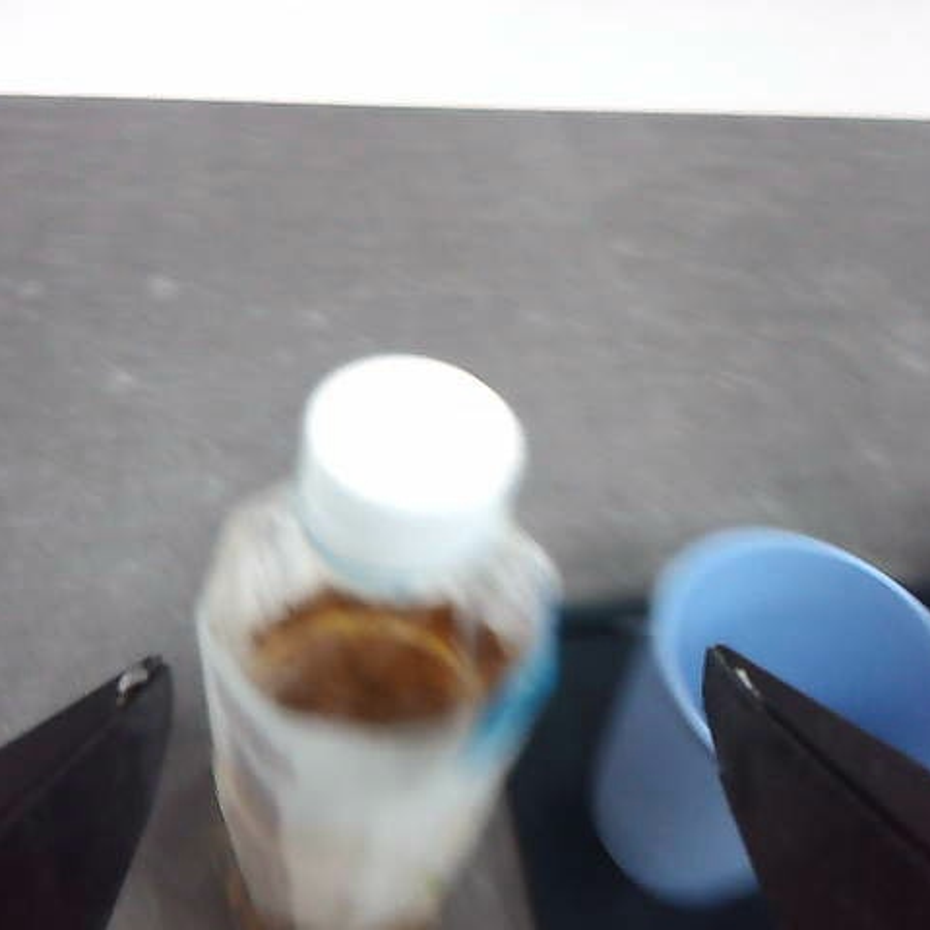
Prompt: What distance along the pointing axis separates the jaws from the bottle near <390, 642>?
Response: 0.4 inches

